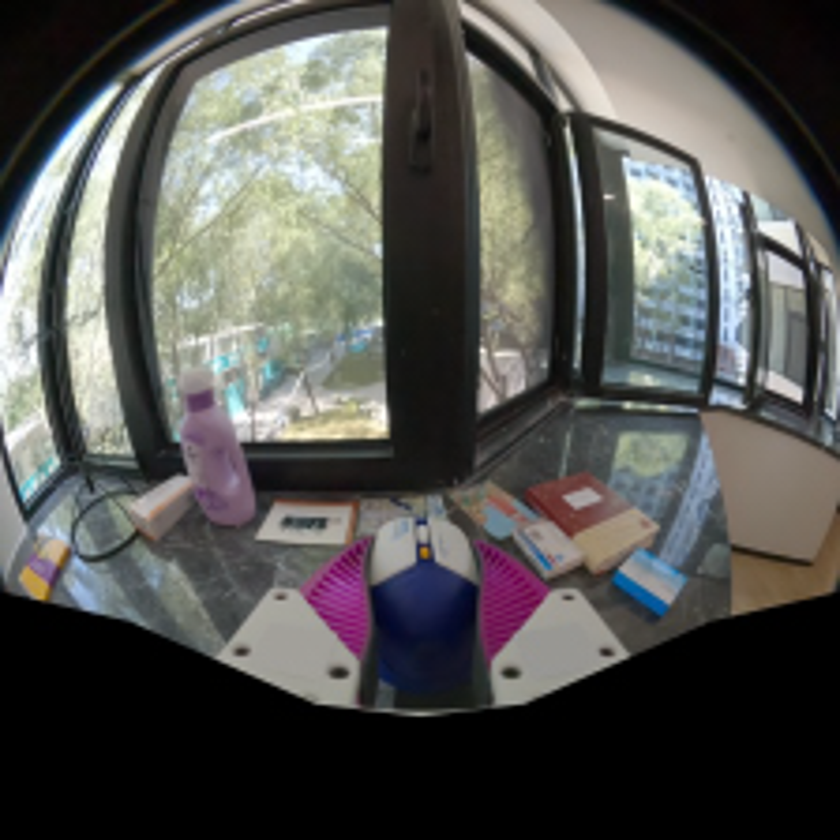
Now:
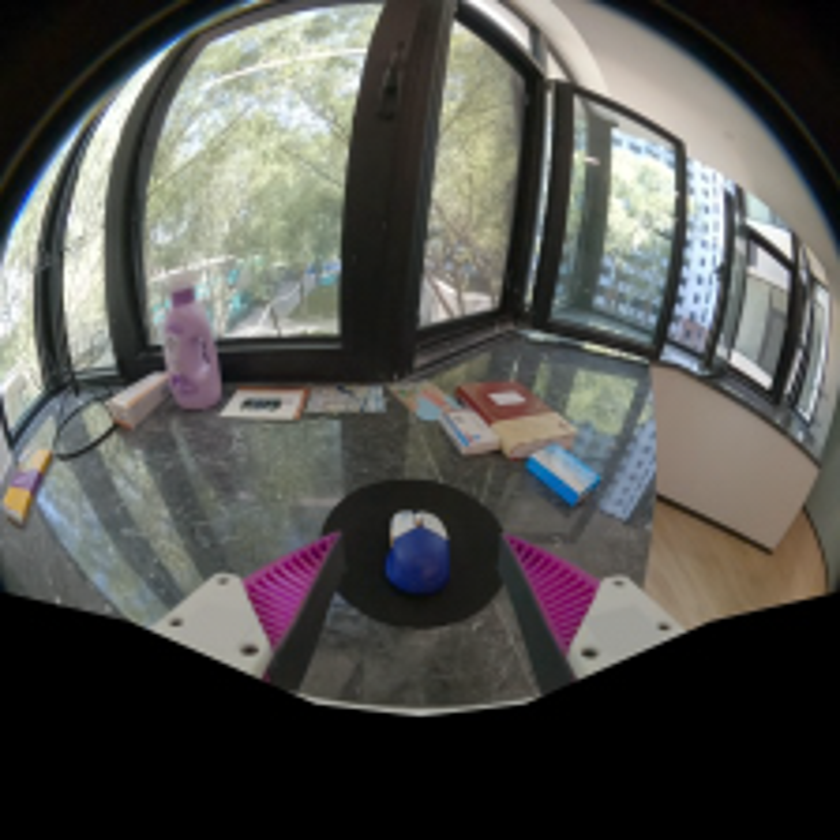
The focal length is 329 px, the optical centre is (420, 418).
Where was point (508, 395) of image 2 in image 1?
[582, 494]
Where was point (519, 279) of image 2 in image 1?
[566, 344]
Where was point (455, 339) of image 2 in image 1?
[510, 423]
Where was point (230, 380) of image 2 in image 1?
[266, 489]
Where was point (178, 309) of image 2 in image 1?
[196, 414]
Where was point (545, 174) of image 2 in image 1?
[579, 223]
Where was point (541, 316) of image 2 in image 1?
[592, 383]
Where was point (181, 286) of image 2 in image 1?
[199, 388]
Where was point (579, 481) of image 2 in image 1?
[668, 590]
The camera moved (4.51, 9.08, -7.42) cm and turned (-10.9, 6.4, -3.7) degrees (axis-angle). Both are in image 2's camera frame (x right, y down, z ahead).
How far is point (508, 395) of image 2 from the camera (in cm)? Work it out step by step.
In image 1: (582, 494)
Lens distortion: too large to triangulate
Estimated depth ≈ 64.4 cm
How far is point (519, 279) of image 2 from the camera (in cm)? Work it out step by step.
In image 1: (566, 344)
Lens distortion: too large to triangulate
Estimated depth ≈ 111.3 cm
